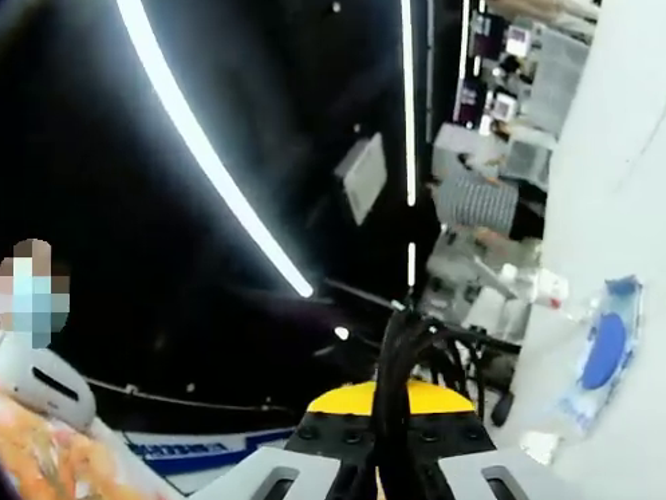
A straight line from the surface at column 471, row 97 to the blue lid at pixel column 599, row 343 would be 3542 millimetres long.
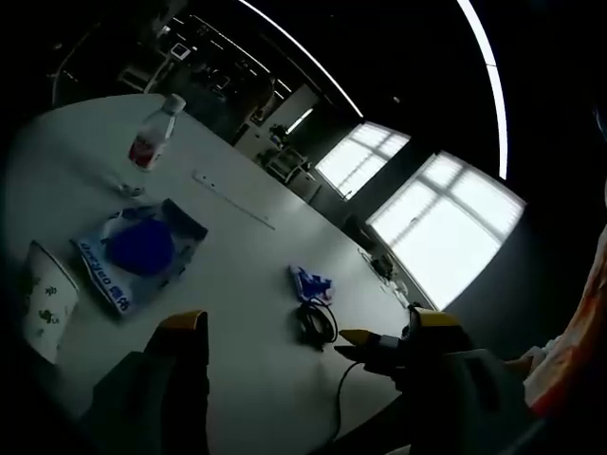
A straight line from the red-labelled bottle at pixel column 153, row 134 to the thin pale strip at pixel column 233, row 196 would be 361 millimetres long.
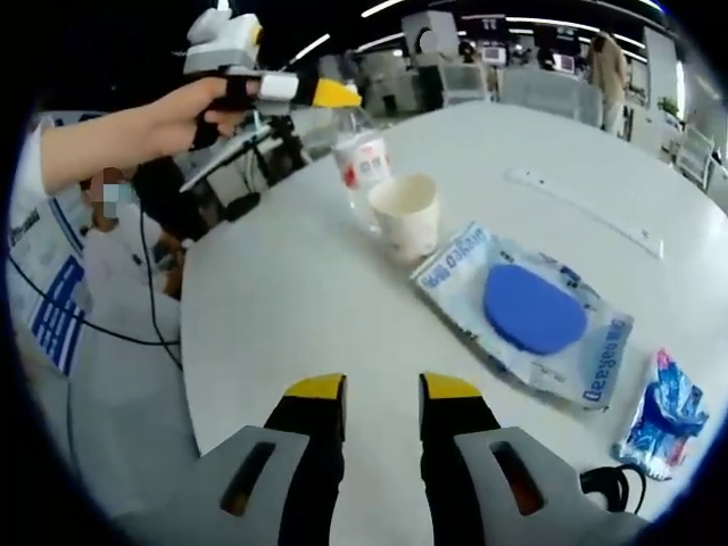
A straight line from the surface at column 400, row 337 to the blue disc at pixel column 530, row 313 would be 116 millimetres long.
